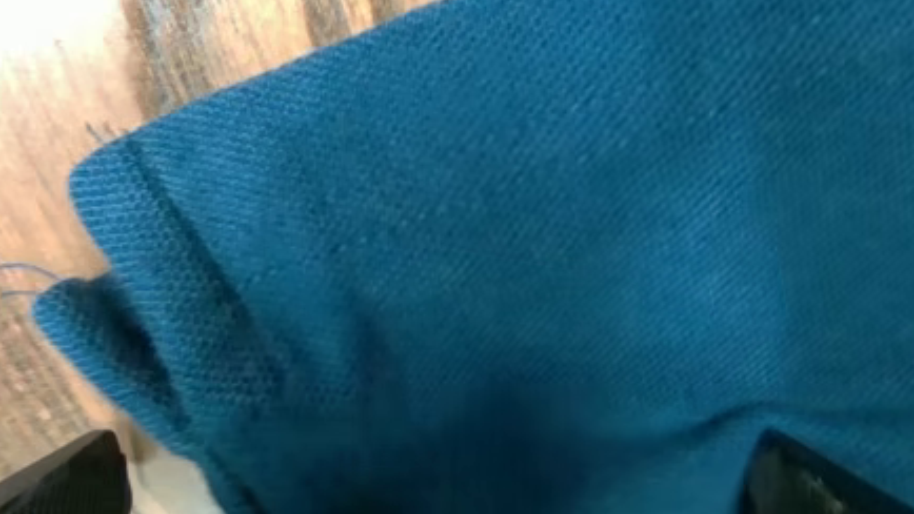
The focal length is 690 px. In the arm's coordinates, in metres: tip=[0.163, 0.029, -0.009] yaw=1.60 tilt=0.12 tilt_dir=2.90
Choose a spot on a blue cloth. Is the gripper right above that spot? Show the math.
Blue cloth: at (677, 203)
Spot straight below the gripper: (433, 464)
Gap right in the image ≈ 0.030 m
Gap up in the image ≈ 0.039 m
Image right, in the arm's axes = (cos(yaw), sin(yaw)) = (cos(1.60), sin(1.60)) = (-0.029, 1.000)
Image up, in the arm's axes = (-sin(yaw), cos(yaw)) = (-1.000, -0.029)
Move = gap right × image right + gap up × image up = 0.030 × (-0.029, 1.000) + 0.039 × (-1.000, -0.029) = (-0.040, 0.029) m
Goal = tip + move = (0.163, 0.029) + (-0.040, 0.029) = (0.123, 0.058) m
Length of the move = √((-0.040)² + 0.029²) = 0.049 m
Lined up (within 0.02 m)? 0.049 ≥ 0.02, so no
